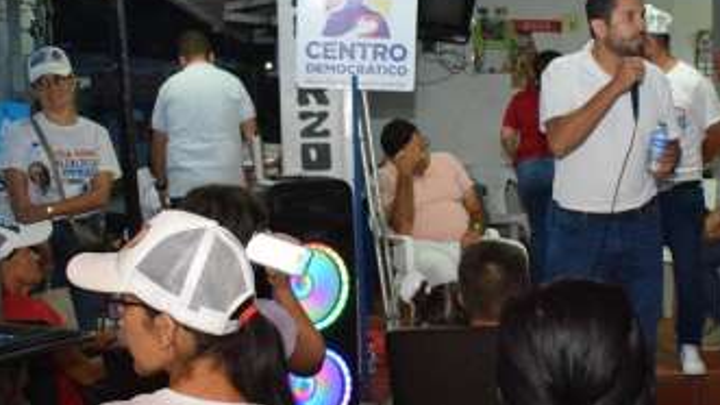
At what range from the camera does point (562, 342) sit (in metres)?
1.52

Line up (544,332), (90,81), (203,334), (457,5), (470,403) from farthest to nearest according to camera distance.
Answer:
(90,81) > (457,5) > (470,403) > (203,334) > (544,332)

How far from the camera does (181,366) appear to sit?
2.22m

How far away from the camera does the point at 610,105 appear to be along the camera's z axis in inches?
178

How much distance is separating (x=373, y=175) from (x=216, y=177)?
854 mm

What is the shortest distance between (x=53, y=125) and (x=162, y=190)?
933 millimetres

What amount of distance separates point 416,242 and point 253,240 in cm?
303

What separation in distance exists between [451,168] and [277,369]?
4.14 meters

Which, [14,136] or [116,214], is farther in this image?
[116,214]

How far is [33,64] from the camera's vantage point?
5.65 m

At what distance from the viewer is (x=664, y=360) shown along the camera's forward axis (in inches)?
235

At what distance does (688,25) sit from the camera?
9.02 m

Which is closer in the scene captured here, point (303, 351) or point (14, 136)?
point (303, 351)

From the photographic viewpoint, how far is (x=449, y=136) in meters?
9.39

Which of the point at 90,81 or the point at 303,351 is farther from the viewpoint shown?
the point at 90,81

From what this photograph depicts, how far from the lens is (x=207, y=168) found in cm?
608

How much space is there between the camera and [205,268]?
228 cm

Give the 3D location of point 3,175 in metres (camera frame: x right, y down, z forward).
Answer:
(-1.59, -0.11, 5.49)

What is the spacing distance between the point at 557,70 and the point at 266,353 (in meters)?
2.68

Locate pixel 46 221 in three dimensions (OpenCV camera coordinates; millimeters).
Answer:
(-1328, 87, 5184)

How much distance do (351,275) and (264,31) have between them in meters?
5.14

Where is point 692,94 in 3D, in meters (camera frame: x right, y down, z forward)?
(1.61, -0.52, 5.54)

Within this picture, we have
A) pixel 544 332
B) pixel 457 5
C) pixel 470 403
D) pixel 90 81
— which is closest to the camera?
pixel 544 332
